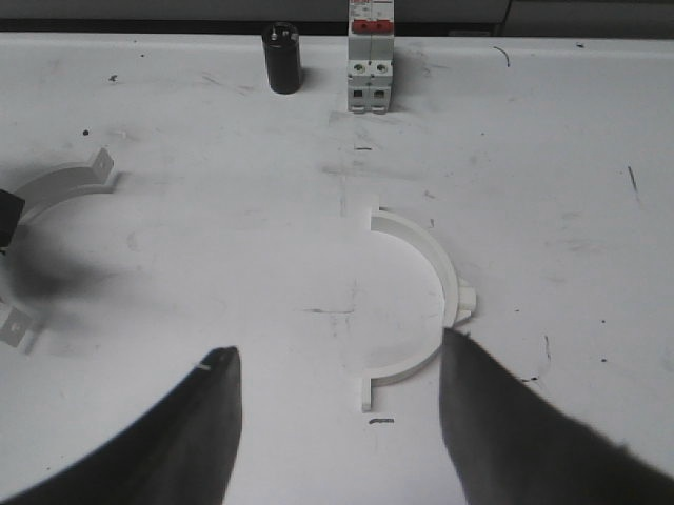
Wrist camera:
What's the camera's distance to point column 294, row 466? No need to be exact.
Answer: Its depth is about 31 centimetres.
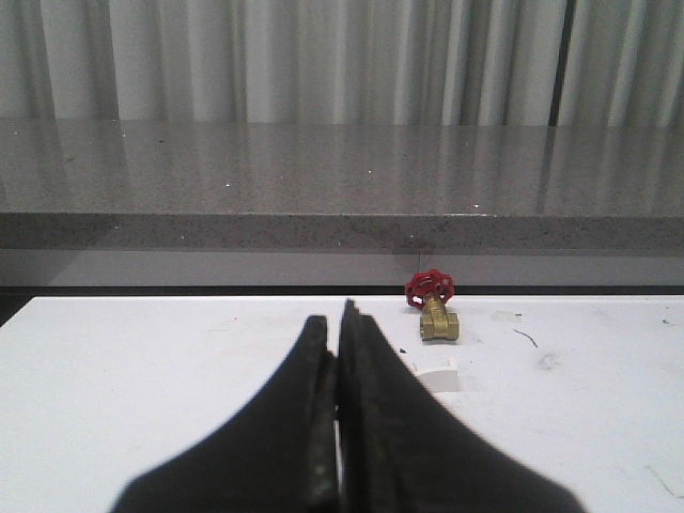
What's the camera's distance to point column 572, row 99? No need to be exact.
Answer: Its depth is about 115 centimetres.
